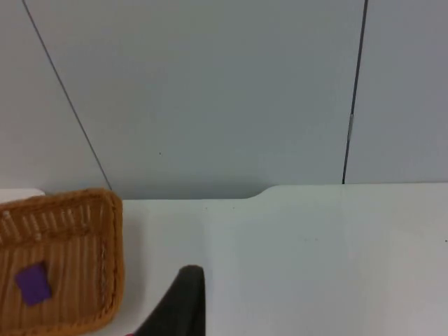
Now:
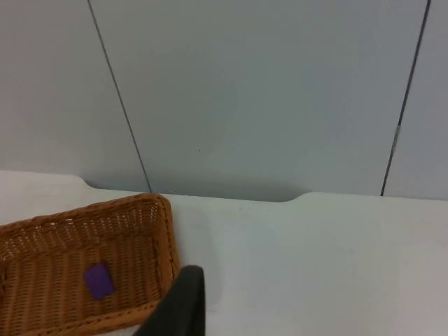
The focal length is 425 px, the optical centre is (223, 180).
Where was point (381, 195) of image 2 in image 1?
[342, 183]
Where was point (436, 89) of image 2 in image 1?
[383, 76]
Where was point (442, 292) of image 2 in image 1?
[406, 273]
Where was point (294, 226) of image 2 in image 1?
[260, 221]
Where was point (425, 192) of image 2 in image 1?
[384, 176]
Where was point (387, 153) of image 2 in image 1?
[343, 142]
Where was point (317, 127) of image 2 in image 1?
[273, 121]
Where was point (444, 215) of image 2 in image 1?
[403, 198]
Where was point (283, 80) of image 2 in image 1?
[234, 77]
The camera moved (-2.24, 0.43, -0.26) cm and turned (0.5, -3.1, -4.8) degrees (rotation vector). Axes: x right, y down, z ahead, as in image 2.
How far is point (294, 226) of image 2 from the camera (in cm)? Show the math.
Same point in image 1: (260, 221)
Lens distortion: small
Corrected for the turn = (260, 221) rotated by (-0.5, 3.1, 4.8) degrees = (280, 229)
Shift in x = 280 - 294 = -14 px
Pixels from centre = 280 - 223 = 57 px
Depth = (focal length * move right - pixels from centre * move ahead) / shift = (425 * (-2.24) - 57 * (-0.26)) / (-14) = (-952 - (-14.82)) / (-14) = -937.18 / (-14) = 66.9 cm
